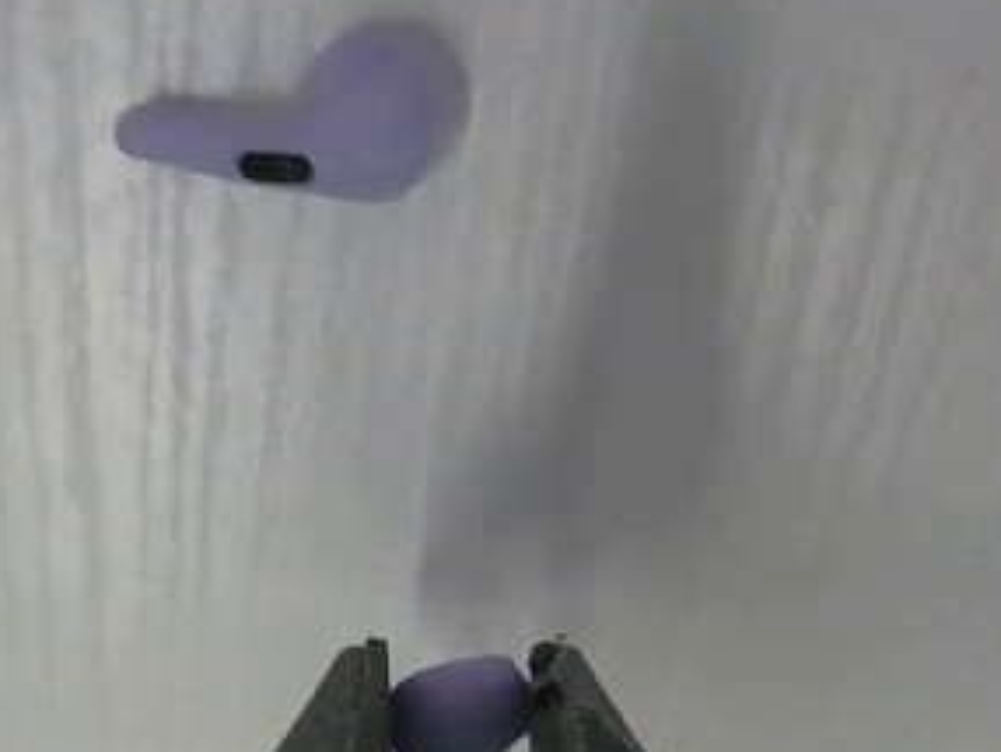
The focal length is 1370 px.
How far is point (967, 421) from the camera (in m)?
0.15
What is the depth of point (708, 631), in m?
0.16
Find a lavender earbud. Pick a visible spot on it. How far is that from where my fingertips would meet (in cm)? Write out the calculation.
Where the fingertips would meet: pixel (466, 673), depth ≈ 14.9 cm
Lavender earbud: pixel (379, 110), depth ≈ 13.5 cm
Ahead = object depth - fingertip depth = 13.5 - 14.9 = -1.4 cm
Right of the fingertips ≈ -0.8 cm
Down from the fingertips ≈ -5.7 cm
Distance = sqrt(ahead^2 + right^2 + down^2) = sqrt((-1.4)^2 + (-0.8)^2 + (-5.7)^2) = 5.9 cm
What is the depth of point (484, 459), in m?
0.16
